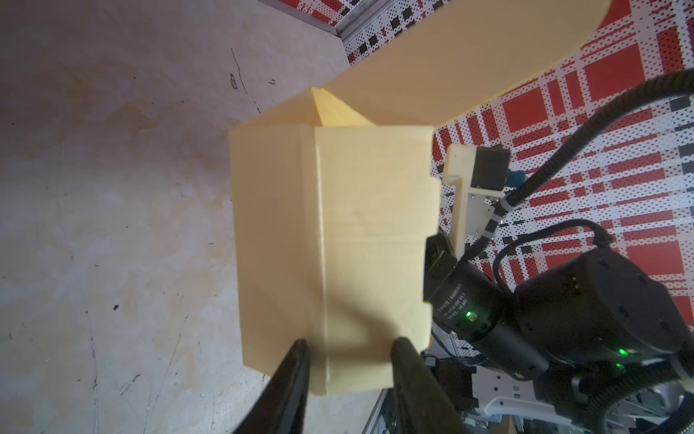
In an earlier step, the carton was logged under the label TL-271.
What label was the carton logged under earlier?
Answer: The carton was logged under the label TL-271.
Please tell me the depth of the box at (356,244) as seen from the camera. Roughly is fine.
Answer: About 8 cm.
For my depth test, please say which of point (385,230) and point (528,124) is the farther object.
Answer: Point (528,124).
What depth does the camera see point (589,408) at? Roughly is fine.
Answer: About 18 cm.
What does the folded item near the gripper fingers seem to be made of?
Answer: Thin cardboard or stiff paper
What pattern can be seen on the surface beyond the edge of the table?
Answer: It has a red and white pattern of blocks and bands with small dark dots.
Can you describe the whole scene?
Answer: A cream, folded box-like item with open flaps sits over a pale, scuffed tabletop, with two dark gripper fingers at its lower edge. To the right is a black robot arm with cables and small green lights. A red and white patterned surface fills the background beyond the table.
